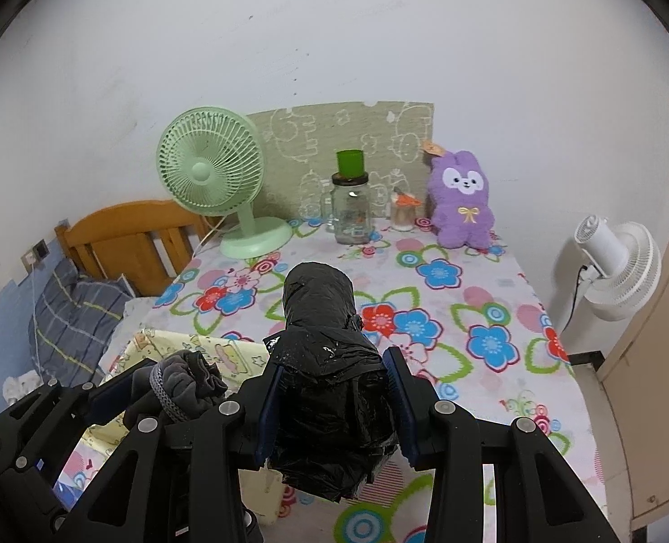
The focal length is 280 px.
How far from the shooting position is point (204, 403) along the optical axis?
0.099m

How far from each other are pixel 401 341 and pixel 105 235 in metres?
1.062

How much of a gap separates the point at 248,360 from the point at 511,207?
0.698m

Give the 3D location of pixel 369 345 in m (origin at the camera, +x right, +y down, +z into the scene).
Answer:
(0.013, 0.028, 0.104)

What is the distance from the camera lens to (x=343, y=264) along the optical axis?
0.518 metres

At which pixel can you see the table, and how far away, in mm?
(496, 300), 397 mm

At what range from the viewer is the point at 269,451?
0.071 metres

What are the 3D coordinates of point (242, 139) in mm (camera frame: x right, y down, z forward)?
(-154, -222, 411)

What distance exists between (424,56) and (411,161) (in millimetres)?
258

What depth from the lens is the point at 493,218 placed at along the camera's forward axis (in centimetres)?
51.7

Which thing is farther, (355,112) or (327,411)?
(355,112)

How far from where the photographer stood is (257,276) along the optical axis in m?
0.512

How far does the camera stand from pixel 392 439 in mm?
87

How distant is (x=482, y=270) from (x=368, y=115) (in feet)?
1.332

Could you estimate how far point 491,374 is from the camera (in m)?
0.291

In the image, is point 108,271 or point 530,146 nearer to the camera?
point 530,146

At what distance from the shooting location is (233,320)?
418 millimetres

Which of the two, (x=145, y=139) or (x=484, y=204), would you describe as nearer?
(x=484, y=204)
